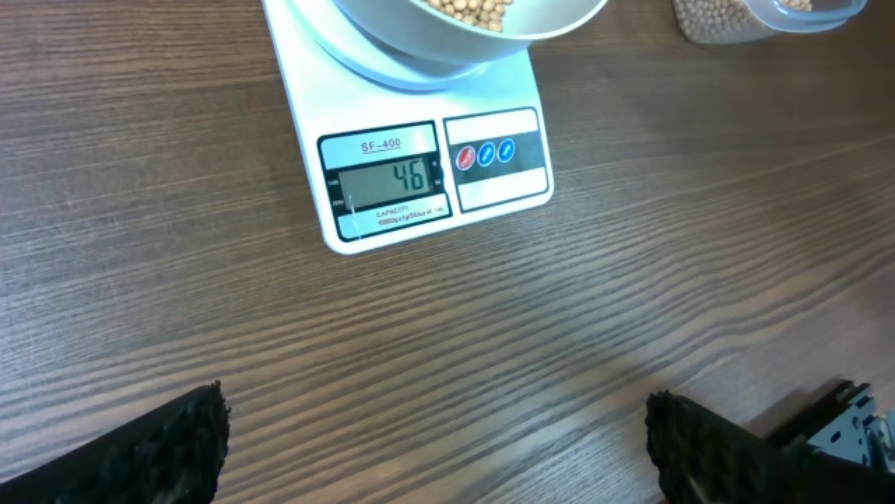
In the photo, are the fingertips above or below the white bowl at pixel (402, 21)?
below

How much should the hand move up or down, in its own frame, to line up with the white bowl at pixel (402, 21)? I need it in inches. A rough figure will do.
up by 3 in

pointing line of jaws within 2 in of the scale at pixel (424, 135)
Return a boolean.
true

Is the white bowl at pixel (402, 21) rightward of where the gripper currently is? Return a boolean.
false

